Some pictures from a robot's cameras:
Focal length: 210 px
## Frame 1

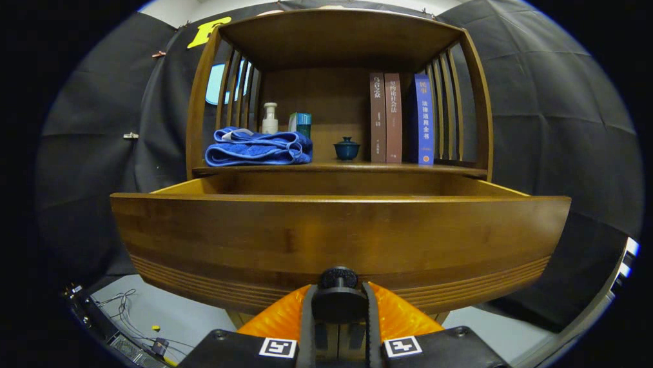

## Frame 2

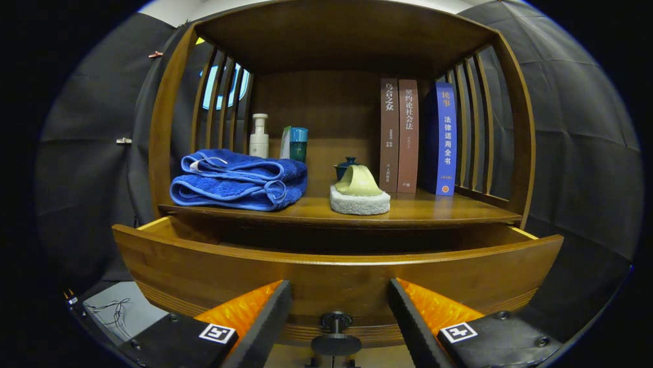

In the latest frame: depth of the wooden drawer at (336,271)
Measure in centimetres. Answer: 13 centimetres
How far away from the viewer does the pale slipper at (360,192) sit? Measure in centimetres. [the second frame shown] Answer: 24 centimetres
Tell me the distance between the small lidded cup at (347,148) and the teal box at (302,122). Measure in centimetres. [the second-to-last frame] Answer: 14 centimetres
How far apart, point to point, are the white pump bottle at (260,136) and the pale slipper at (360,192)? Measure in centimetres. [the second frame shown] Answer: 30 centimetres
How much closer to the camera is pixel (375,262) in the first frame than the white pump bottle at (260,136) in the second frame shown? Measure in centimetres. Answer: 30 centimetres
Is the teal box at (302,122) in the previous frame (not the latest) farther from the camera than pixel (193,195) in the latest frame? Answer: yes
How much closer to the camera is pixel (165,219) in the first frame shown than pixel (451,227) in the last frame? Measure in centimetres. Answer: 7 centimetres
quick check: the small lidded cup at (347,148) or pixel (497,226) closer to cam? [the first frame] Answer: pixel (497,226)
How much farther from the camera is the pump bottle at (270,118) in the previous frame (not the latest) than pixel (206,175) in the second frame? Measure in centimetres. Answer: 28 centimetres
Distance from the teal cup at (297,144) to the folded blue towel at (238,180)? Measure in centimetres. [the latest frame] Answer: 21 centimetres
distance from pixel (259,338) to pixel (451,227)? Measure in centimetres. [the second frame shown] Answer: 23 centimetres
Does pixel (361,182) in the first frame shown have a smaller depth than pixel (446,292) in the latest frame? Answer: no
